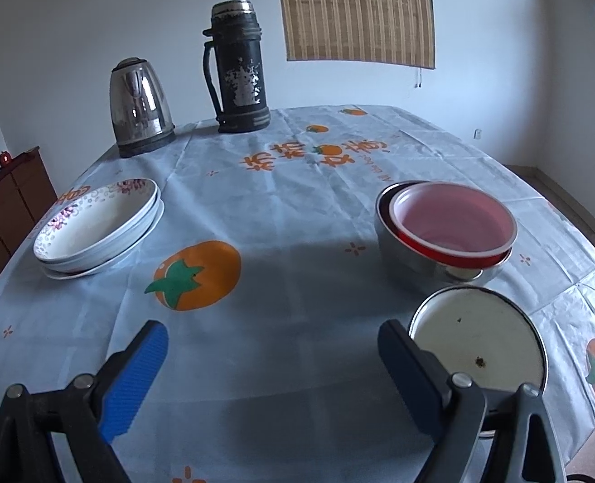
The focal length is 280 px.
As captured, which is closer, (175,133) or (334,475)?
(334,475)

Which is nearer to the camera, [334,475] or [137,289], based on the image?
[334,475]

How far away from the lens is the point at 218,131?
0.632 m

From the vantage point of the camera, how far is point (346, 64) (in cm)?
167.0

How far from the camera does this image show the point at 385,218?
21.4 cm

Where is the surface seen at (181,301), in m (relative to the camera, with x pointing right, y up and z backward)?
(-0.101, -0.053, -0.224)

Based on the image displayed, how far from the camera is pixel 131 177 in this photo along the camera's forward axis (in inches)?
18.01

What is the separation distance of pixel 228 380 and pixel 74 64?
2.322m

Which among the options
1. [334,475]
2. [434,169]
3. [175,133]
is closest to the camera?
[334,475]

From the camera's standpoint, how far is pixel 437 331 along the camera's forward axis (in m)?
0.178

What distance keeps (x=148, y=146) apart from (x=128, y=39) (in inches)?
60.13

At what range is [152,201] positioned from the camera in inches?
10.37

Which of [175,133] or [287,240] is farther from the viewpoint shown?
[175,133]

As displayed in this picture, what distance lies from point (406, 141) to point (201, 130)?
515 mm

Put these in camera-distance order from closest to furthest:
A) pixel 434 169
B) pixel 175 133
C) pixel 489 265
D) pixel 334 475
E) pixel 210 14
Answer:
1. pixel 334 475
2. pixel 489 265
3. pixel 434 169
4. pixel 175 133
5. pixel 210 14

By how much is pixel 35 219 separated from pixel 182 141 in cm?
203.0

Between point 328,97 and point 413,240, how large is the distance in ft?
6.329

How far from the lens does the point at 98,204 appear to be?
315mm

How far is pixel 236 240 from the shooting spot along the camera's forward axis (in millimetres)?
290

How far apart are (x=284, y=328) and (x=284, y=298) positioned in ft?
0.100

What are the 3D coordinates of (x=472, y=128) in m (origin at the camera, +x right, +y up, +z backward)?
(1.662, 1.045, -2.058)

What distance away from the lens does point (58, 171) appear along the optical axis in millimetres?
1665

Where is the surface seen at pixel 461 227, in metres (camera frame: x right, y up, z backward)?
(0.159, 0.014, -0.236)
